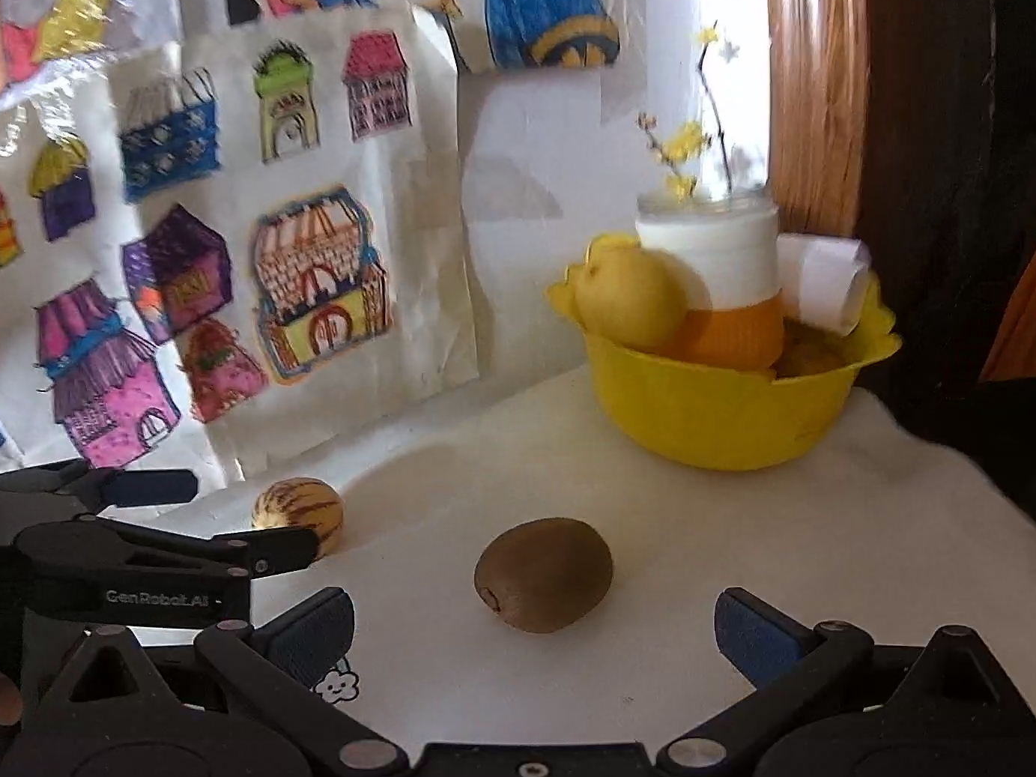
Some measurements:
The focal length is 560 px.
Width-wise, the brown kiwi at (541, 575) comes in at 6 centimetres.
